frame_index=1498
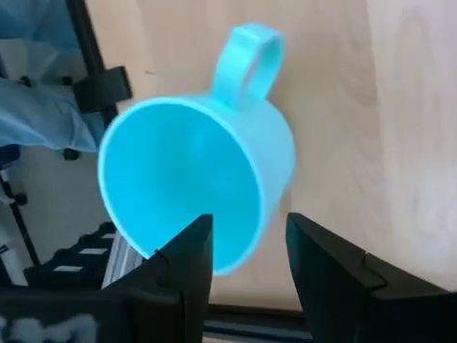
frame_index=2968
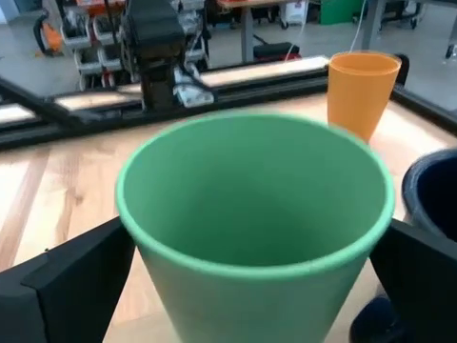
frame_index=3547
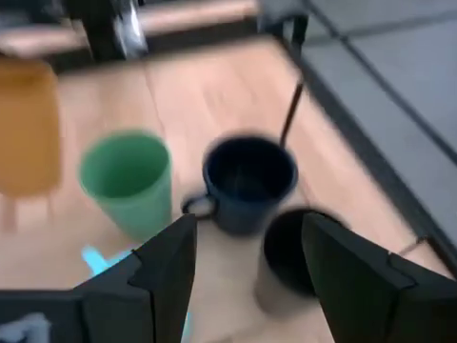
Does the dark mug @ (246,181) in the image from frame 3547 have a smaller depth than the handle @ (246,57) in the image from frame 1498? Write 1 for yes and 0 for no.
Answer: 0
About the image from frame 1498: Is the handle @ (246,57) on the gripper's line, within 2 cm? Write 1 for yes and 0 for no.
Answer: 0
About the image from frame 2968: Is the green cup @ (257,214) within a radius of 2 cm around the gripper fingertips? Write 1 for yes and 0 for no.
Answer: 0
